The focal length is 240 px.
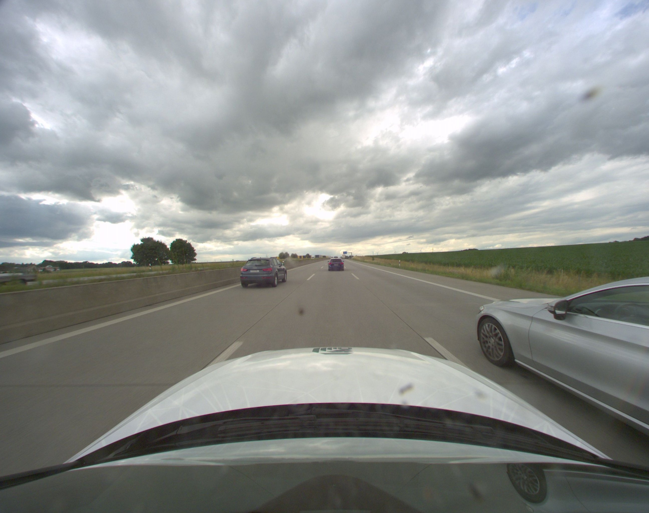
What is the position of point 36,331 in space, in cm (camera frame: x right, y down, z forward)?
(-602, 155, 500)

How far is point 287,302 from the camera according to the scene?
835cm

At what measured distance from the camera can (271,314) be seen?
6564mm

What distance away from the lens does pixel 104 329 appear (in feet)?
17.6

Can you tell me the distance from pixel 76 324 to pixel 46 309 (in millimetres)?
710

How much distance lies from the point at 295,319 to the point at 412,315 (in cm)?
296

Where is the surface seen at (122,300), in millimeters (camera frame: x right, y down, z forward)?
(-6087, 1309, 7149)

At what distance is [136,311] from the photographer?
7196 mm

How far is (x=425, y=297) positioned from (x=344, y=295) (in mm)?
2976

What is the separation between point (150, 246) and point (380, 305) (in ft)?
186

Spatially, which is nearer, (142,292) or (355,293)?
(142,292)

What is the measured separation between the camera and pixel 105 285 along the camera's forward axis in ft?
22.0

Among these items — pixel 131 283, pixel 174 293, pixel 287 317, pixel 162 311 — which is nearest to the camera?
pixel 287 317

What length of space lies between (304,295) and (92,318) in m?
6.16

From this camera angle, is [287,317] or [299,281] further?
[299,281]

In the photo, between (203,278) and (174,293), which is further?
(203,278)

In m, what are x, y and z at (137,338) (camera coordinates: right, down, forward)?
(-3.66, 1.56, 4.62)

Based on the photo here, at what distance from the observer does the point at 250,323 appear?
566 centimetres

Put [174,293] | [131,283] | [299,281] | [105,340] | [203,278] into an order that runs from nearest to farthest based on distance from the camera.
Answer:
1. [105,340]
2. [131,283]
3. [174,293]
4. [203,278]
5. [299,281]

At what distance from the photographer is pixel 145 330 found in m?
5.11

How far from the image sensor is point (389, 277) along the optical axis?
17.2m

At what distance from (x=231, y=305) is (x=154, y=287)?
3.03 m

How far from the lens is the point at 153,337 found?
4.73m
